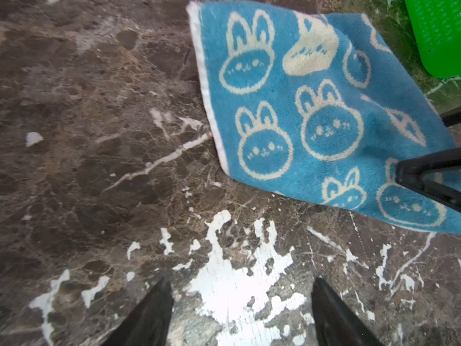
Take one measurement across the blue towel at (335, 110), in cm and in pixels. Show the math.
Actual size ≈ 17.4 cm
Opposite edges: (325, 204), (347, 14)
Size in pixels = √((347 − 325)² + (204 − 14)²) = 191 px
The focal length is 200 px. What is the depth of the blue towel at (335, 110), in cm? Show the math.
Depth = focal length × actual size ÷ size in pixels = 200 × 17.4 ÷ 191 = 18.2 cm
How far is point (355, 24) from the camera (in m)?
0.20
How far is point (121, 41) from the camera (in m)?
0.17
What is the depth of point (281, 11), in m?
0.15
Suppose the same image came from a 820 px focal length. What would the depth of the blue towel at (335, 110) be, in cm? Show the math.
Depth = focal length × actual size ÷ size in pixels = 820 × 17.4 ÷ 191 = 74.7 cm
